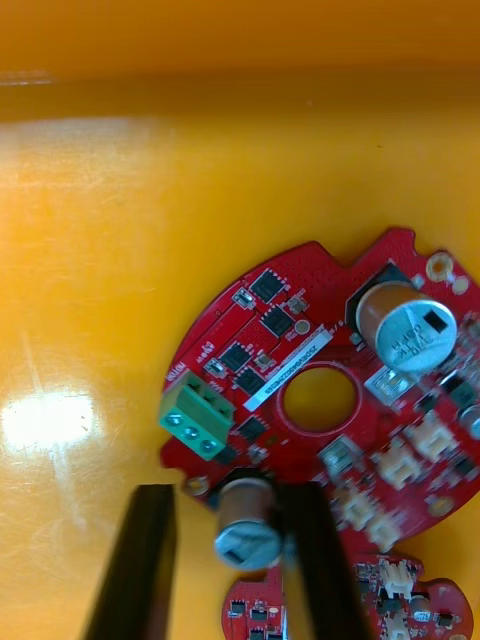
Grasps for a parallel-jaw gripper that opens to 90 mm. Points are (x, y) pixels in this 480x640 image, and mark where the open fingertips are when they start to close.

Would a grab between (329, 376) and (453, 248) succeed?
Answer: Yes

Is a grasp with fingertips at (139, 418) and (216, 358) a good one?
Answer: Yes

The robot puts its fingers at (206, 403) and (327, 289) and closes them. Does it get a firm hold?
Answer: No

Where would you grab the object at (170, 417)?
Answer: [[155, 447], [244, 366]]

